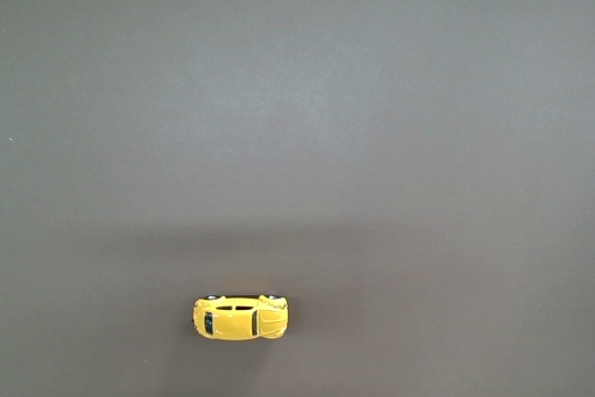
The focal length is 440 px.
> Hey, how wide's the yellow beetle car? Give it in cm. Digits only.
4.9
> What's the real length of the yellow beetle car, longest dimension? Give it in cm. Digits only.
10.4
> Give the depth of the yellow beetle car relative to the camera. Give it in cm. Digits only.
46.9
